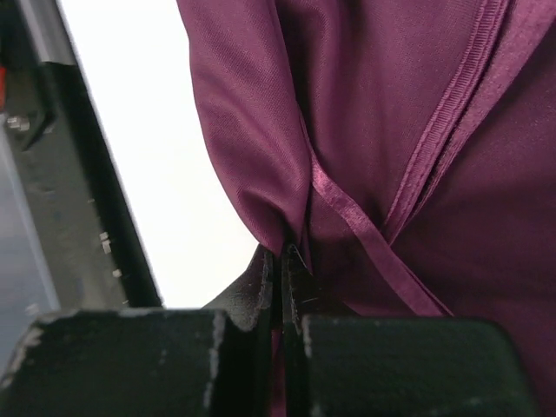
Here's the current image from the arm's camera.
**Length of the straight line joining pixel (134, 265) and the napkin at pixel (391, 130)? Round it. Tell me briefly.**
~8 inches

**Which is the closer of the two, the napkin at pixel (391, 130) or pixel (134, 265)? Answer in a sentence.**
The napkin at pixel (391, 130) is closest.

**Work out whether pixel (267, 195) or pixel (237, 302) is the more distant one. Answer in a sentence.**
Pixel (267, 195) is further away.

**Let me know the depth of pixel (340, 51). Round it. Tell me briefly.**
Estimated at 5 inches.

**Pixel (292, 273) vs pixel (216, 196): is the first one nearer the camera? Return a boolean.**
true

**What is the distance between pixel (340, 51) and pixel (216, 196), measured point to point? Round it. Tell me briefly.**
Close to 4 inches.

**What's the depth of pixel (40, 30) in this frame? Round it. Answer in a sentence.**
I'd say 10 inches.

